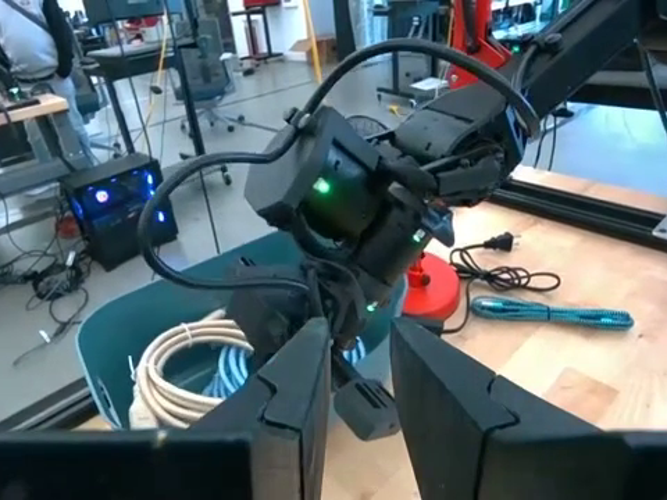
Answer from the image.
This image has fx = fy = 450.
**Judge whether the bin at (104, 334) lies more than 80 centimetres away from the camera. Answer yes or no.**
no

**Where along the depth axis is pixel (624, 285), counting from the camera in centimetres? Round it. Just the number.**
57

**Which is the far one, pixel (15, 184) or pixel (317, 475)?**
pixel (15, 184)

